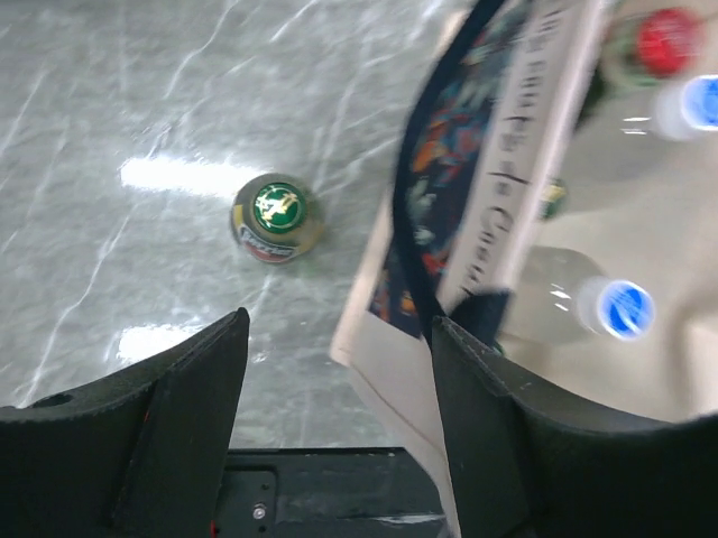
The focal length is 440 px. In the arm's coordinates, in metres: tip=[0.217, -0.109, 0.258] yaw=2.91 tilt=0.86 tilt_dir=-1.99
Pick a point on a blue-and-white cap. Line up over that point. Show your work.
Blue-and-white cap: pixel (626, 313)
Spot straight below the gripper: (294, 278)
Gap right in the picture ≈ 0.155 m
Gap up in the picture ≈ -0.005 m
Picture right, in the arm's axes = (cos(yaw), sin(yaw)) = (cos(2.91), sin(2.91)) = (-0.973, 0.230)
Picture up, in the arm's axes = (-sin(yaw), cos(yaw)) = (-0.230, -0.973)
Move = gap right × picture right + gap up × picture up = 0.155 × (-0.973, 0.230) + (-0.005) × (-0.230, -0.973) = (-0.150, 0.041) m
Target = tip + move = (0.217, -0.109) + (-0.150, 0.041) = (0.067, -0.068) m
Distance to move = √((-0.150)² + 0.041²) = 0.156 m
Already lined up (within 0.02 m)? 0.156 ≥ 0.02, so no
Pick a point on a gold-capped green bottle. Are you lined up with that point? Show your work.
Gold-capped green bottle: pixel (277, 219)
Spot straight below the gripper: (294, 278)
Gap right in the picture ≈ -0.020 m
Gap up in the picture ≈ 0.040 m
Picture right, in the arm's axes = (cos(yaw), sin(yaw)) = (cos(2.91), sin(2.91)) = (-0.973, 0.230)
Picture up, in the arm's axes = (-sin(yaw), cos(yaw)) = (-0.230, -0.973)
Move = gap right × picture right + gap up × picture up = -0.020 × (-0.973, 0.230) + 0.040 × (-0.230, -0.973) = (0.010, -0.044) m
Target = tip + move = (0.217, -0.109) + (0.010, -0.044) = (0.227, -0.153) m
Distance to move = √(0.010² + (-0.044)²) = 0.045 m
Lined up (within 0.02 m)? 0.045 ≥ 0.02, so no
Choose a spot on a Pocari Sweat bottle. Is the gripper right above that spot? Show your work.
Pocari Sweat bottle: pixel (564, 302)
Spot straight below the gripper: (294, 278)
Gap right in the picture ≈ 0.137 m
Gap up in the picture ≈ -0.003 m
Picture right, in the arm's axes = (cos(yaw), sin(yaw)) = (cos(2.91), sin(2.91)) = (-0.973, 0.230)
Picture up, in the arm's axes = (-sin(yaw), cos(yaw)) = (-0.230, -0.973)
Move = gap right × picture right + gap up × picture up = 0.137 × (-0.973, 0.230) + (-0.003) × (-0.230, -0.973) = (-0.133, 0.034) m
Target = tip + move = (0.217, -0.109) + (-0.133, 0.034) = (0.084, -0.075) m
Distance to move = √((-0.133)² + 0.034²) = 0.137 m
Lined up (within 0.02 m)? 0.137 ≥ 0.02, so no
